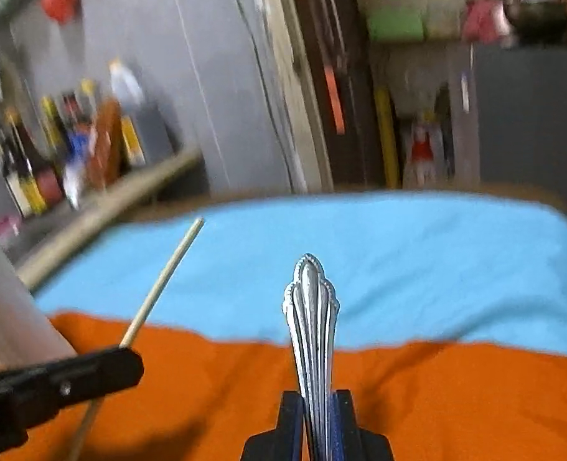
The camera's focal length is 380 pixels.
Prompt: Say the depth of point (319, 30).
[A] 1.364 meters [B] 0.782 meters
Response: [A] 1.364 meters

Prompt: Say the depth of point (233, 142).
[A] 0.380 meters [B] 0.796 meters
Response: [B] 0.796 meters

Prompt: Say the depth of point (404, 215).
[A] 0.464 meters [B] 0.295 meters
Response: [B] 0.295 meters

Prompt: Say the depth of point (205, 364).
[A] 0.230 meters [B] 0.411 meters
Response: [A] 0.230 meters

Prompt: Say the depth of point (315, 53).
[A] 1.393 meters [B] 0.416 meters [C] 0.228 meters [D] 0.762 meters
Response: [D] 0.762 meters

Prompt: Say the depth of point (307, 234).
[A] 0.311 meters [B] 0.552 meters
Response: [A] 0.311 meters

